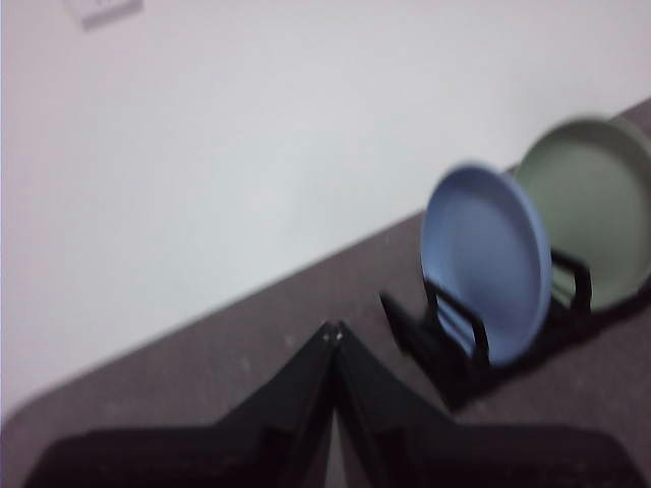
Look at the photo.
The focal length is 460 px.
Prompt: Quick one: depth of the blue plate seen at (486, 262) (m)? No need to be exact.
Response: roughly 0.47 m

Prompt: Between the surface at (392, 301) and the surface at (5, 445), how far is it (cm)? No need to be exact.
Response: roughly 58 cm

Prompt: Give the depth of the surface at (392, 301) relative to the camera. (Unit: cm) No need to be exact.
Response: roughly 49 cm

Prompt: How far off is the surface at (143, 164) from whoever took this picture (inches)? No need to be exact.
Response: roughly 28 in

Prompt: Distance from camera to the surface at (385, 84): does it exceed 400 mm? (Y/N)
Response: Y

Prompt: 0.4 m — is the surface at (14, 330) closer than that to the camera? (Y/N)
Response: N

